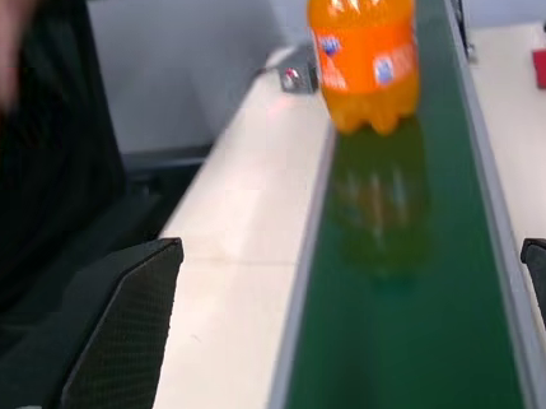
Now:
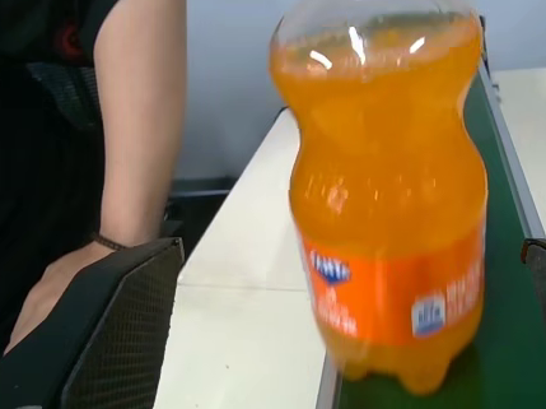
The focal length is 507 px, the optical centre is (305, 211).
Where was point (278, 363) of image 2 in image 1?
[249, 335]
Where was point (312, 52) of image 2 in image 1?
moved
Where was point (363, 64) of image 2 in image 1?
moved
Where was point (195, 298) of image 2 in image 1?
hidden
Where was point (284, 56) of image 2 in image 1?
moved
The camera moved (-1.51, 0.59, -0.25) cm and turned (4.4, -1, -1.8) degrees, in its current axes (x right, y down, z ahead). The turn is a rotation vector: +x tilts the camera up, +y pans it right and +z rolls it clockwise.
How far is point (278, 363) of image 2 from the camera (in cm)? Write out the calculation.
Same point in image 1: (249, 335)
Lens distortion: small
With the camera's turn undone = (249, 335) rotated by (-4.4, 1, 1.8) degrees = (252, 375)
Shift in x = 252 - 278 = -26 px
Pixels from centre = 252 - 305 = -53 px
Depth = (focal length * move right - pixels from centre * move ahead) / shift = (507 * (-1.51) - (-53) * (-0.25)) / (-26) = (-765.57 - 13.25) / (-26) = -778.82 / (-26) = 30.0 cm
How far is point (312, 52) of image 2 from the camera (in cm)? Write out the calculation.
Same point in image 1: it moved, so can't triangulate
Depth ~ 13.6 cm
